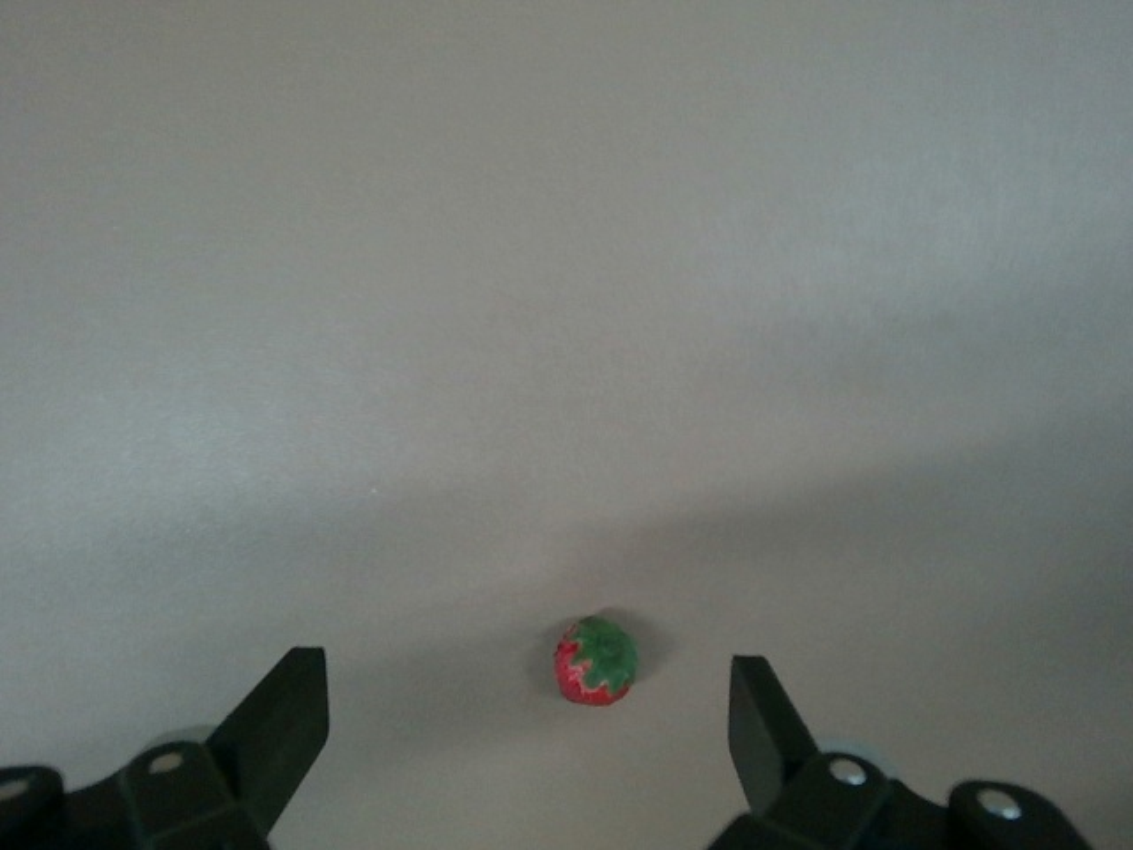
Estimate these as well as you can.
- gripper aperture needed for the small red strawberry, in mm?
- approx. 31 millimeters
